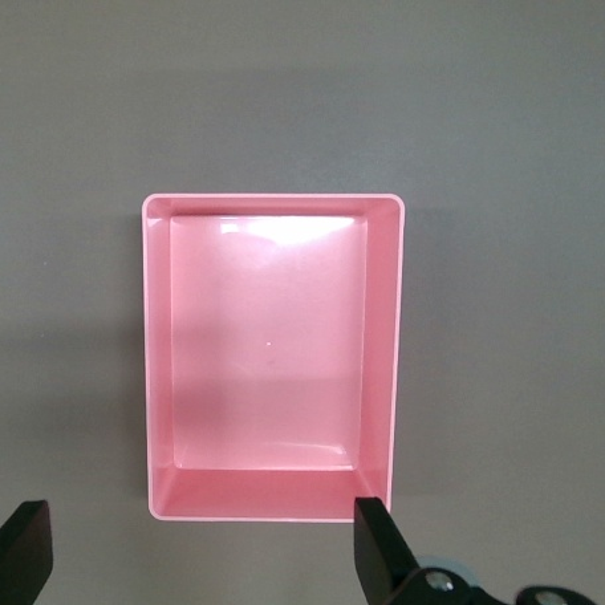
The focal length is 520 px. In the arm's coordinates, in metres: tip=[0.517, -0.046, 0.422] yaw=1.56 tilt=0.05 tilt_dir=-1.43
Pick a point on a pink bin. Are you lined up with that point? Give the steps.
Pink bin: at (157, 357)
Where the gripper would land: (240, 327)
Error right in the image ≈ -0.084 m
Error up in the image ≈ -0.023 m
Image right, in the arm's axes = (cos(yaw), sin(yaw)) = (cos(1.56), sin(1.56)) = (0.011, 1.000)
Image up, in the arm's axes = (-sin(yaw), cos(yaw)) = (-1.000, 0.011)
Move = error right * image right + error up * image up = -0.084 * (0.011, 1.000) + (-0.023) * (-1.000, 0.011) = (0.022, -0.084) m
New position = tip + move = (0.517, -0.046) + (0.022, -0.084) = (0.539, -0.130) m
Length of the move = sqrt(0.022^2 + (-0.084)^2) = 0.087 m
Lined up (within 0.02 m)? 0.087 >= 0.02, so no
